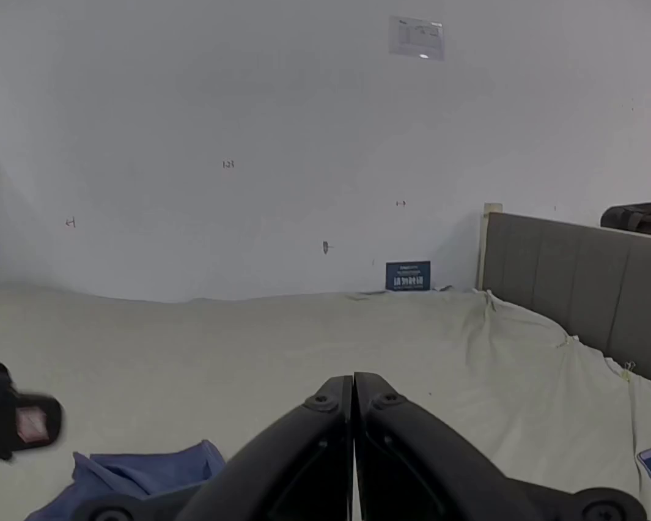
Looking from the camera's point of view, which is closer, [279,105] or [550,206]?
[279,105]

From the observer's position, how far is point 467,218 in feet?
4.092

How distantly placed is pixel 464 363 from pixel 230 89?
1.082 meters

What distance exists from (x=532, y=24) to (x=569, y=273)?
1.173m

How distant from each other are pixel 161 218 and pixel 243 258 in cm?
32.3

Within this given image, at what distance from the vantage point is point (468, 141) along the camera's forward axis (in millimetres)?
1185

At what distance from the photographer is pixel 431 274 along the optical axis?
4.185ft

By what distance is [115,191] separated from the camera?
1092 mm

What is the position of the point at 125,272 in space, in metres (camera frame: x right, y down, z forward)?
(-0.737, 0.057, 1.152)

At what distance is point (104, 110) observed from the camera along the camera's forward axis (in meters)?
1.024

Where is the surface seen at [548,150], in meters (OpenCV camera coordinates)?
(0.951, -0.457, 1.228)

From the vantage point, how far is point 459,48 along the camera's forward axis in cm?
110.2

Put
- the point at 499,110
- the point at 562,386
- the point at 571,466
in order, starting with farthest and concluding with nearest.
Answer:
the point at 499,110 → the point at 562,386 → the point at 571,466

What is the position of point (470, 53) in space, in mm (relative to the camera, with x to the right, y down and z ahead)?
(556, -803, 1110)

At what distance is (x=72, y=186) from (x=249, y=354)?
954mm

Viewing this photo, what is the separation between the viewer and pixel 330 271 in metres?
1.230

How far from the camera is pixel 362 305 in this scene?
1.076 metres

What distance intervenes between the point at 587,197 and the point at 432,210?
838 mm

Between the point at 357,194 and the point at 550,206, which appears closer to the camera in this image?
the point at 357,194

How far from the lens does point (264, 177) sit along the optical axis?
1141 mm

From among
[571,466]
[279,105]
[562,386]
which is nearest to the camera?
[571,466]

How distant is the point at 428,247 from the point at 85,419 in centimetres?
116.1
